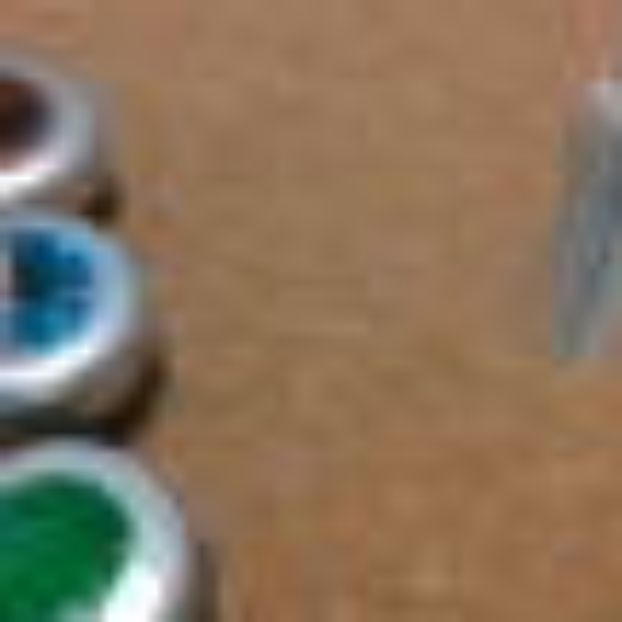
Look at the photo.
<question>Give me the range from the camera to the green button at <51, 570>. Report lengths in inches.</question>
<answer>Maybe 10.9 inches.</answer>
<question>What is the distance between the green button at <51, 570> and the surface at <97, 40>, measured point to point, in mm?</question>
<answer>About 249 millimetres, straight-line.</answer>
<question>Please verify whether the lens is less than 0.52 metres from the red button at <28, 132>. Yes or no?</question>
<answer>yes</answer>
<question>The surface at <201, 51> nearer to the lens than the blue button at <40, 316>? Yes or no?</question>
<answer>no</answer>
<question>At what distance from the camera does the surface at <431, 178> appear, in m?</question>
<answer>I'd estimate 0.405 metres.</answer>
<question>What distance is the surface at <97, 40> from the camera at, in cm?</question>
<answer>Somewhere near 46.4 centimetres.</answer>
